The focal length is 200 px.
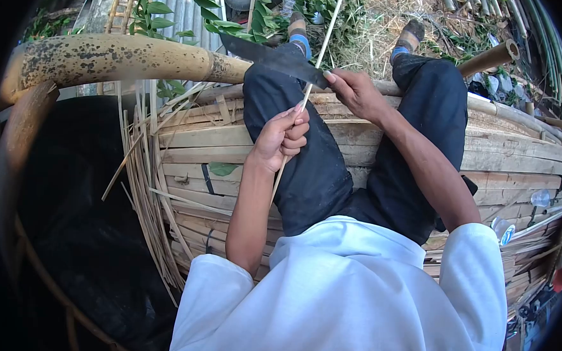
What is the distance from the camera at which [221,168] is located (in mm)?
578

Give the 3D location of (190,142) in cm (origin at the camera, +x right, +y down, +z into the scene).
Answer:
(-29.3, -10.4, 58.0)

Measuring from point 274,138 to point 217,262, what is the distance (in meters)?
0.23

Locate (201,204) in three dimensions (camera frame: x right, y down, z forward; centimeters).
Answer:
(-28.2, 10.5, 64.8)

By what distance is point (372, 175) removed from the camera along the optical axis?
376 mm

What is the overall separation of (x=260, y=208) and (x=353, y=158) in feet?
0.76

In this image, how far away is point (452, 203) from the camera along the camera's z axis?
20.2 cm

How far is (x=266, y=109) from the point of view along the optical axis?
0.35m

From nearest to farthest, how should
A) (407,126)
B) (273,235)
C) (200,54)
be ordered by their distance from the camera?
(407,126)
(200,54)
(273,235)

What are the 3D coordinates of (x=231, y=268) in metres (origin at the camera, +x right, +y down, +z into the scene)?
(-0.088, 0.163, 0.309)

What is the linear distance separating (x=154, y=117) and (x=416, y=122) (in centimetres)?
81.1

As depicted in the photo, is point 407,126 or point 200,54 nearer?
point 407,126

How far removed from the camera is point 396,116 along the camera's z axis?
0.897 ft

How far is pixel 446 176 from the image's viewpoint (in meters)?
0.21

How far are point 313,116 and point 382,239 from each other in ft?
0.88

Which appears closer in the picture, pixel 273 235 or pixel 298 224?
pixel 298 224

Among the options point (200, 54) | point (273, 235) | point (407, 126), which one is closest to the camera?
point (407, 126)

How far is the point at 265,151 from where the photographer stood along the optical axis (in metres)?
0.32

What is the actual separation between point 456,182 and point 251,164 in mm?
339

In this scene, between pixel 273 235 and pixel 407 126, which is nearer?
pixel 407 126

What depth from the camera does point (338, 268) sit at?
0.28 meters

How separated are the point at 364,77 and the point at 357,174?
0.806 ft

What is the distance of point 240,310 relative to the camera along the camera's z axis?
213 mm
